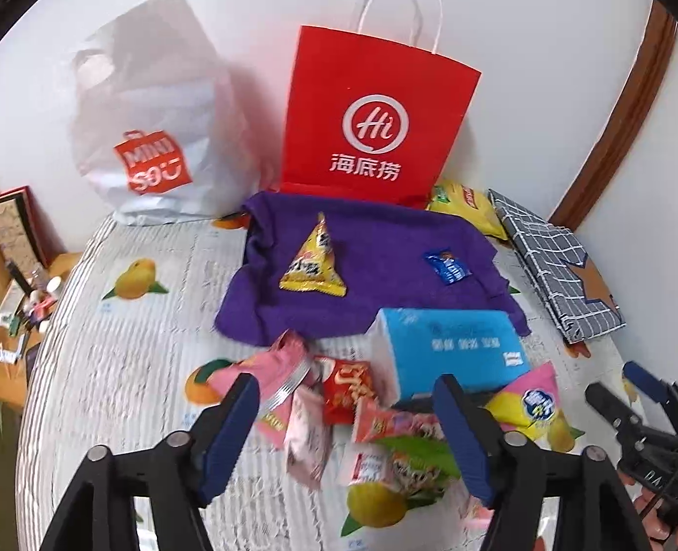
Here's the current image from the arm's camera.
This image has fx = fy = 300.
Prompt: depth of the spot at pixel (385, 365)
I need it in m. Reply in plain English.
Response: The depth at the spot at pixel (385, 365) is 0.246 m.

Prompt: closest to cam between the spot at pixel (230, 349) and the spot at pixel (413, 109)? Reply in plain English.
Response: Between the spot at pixel (413, 109) and the spot at pixel (230, 349), the nearer to the camera turns out to be the spot at pixel (230, 349).

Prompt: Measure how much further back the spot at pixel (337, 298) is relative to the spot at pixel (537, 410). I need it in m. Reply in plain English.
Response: With the spot at pixel (537, 410) set to zero depth, the spot at pixel (337, 298) sits at 0.124 m.

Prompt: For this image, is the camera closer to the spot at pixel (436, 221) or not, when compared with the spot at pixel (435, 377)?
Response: no

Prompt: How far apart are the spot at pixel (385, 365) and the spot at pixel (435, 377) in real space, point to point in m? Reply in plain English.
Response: The Euclidean distance from the spot at pixel (385, 365) to the spot at pixel (435, 377) measures 0.044 m.

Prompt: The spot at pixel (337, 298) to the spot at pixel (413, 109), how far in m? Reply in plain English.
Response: The segment joining the spot at pixel (337, 298) and the spot at pixel (413, 109) has a length of 0.257 m.

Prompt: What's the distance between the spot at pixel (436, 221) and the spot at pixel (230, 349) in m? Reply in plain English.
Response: The actual distance between the spot at pixel (436, 221) and the spot at pixel (230, 349) is close to 0.355 m.

